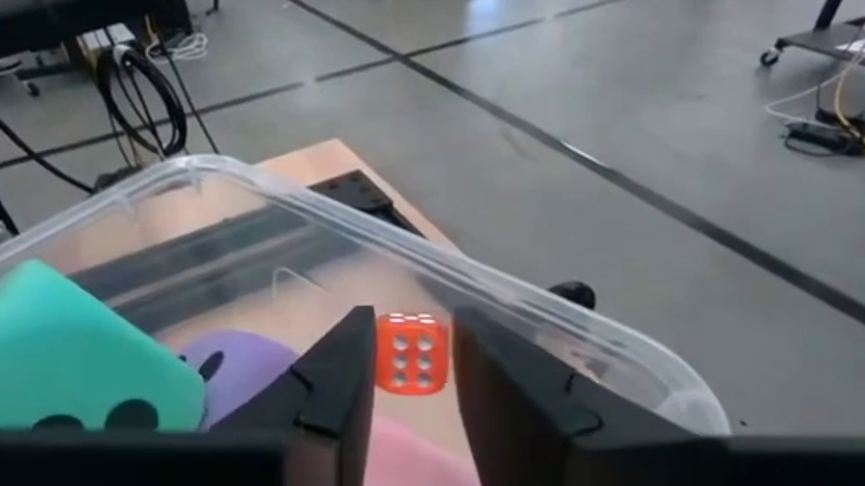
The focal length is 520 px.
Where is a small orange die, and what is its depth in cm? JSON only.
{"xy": [411, 353], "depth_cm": 10.5}
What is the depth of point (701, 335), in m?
1.378
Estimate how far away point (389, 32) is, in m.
3.313
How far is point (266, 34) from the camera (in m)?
3.471
